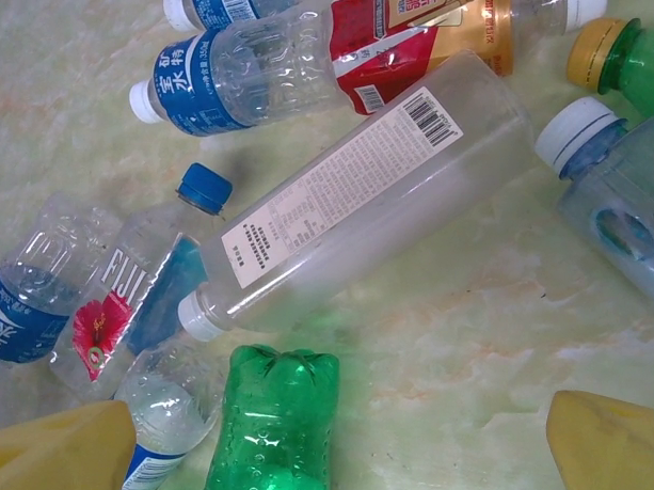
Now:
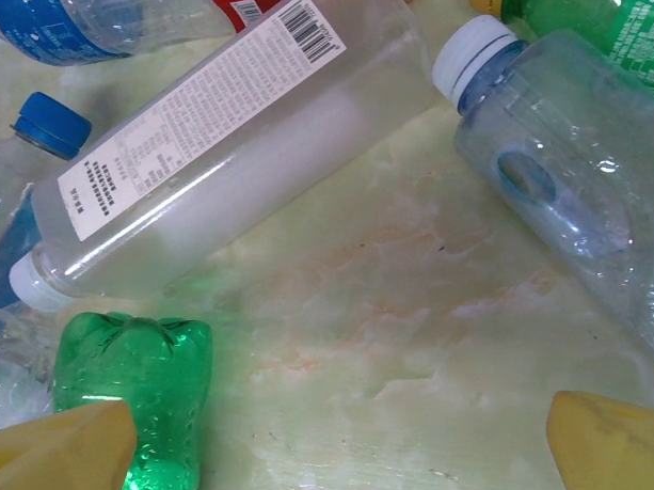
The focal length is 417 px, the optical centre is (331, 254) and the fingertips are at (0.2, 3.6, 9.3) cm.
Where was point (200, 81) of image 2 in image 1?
[337, 160]
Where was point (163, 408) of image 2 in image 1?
[308, 427]
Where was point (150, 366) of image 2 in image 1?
[299, 392]
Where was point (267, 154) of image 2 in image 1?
[393, 218]
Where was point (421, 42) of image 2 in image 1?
[528, 124]
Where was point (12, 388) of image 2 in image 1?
[187, 402]
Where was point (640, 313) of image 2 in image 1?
out of view
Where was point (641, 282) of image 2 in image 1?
out of view
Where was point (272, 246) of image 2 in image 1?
[387, 290]
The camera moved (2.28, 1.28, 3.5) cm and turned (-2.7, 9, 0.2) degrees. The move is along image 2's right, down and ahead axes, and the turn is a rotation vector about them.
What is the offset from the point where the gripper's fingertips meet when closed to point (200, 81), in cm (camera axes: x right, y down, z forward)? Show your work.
Match in image 1: (337, 160)
Lens distortion: small
With the camera's turn undone = (337, 160) rotated by (2.7, -9, -0.2) degrees = (270, 138)
Disparity in x = 270 - 200 = 70 px
Pixels from centre = 270 - 331 = -61 px
Depth = (focal length · move right - pixels from centre · move ahead) / disparity = (417 · 2.28 - (-61) · 3.5) / 70 = (950.76 - (-213.5)) / 70 = 1164.26 / 70 = 16.6 cm
Right of the camera = (x - centre x) · depth / focal length = (200 - 331) · 16.6 / 417 = -5.2 cm
Down from the camera = (y - centre y) · depth / focal length = (81 - 254) · 16.6 / 417 = -6.9 cm
From the fingertips = (right, down, depth) - fingertips = (-5.2, -6.9, 16.6) - (0.2, 3.6, 9.3) = (-5.4, -10.5, 7.3) cm
Is that point where the fingertips would close? no
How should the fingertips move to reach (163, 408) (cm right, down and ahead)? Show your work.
Match in image 1: (308, 427)
Lens distortion: small
With the camera's turn undone = (308, 427) rotated by (2.7, -9, -0.2) degrees = (243, 408)
Disparity in x = 243 - 163 = 80 px
Pixels from centre = 243 - 331 = -88 px
Depth = (focal length · move right - pixels from centre · move ahead) / disparity = (417 · 2.28 - (-88) · 3.5) / 80 = (950.76 - (-308)) / 80 = 1258.76 / 80 = 15.7 cm
Right of the camera = (x - centre x) · depth / focal length = (163 - 331) · 15.7 / 417 = -6.3 cm
Down from the camera = (y - centre y) · depth / focal length = (408 - 254) · 15.7 / 417 = 5.8 cm
From the fingertips = (right, down, depth) - fingertips = (-6.3, 5.8, 15.7) - (0.2, 3.6, 9.3) = (-6.5, 2.2, 6.4) cm
Is that point where the fingertips would close? no
